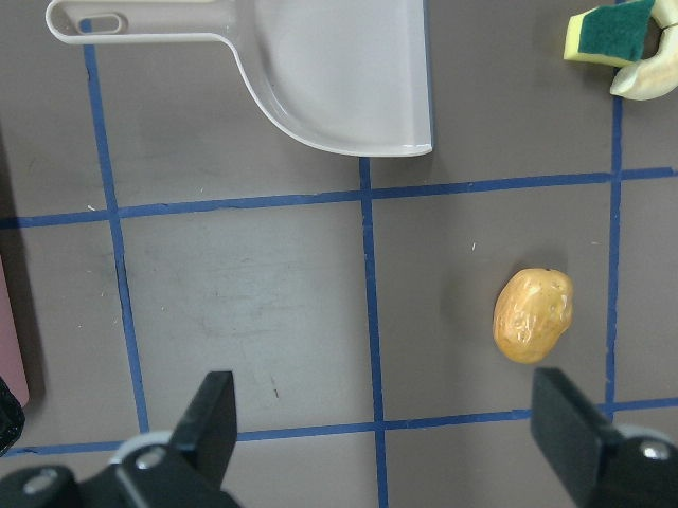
How far is point (509,78) from me, looking through this camera? Round it. Tell me briefly.

Estimated at 45 centimeters.

Estimate how far from the lens point (149,116) is. Round it. Tell me briefly.

45 centimeters.

How far is point (243,132) from point (39,240)? Round it. Answer in a sentence.

It comes to 22 centimeters.

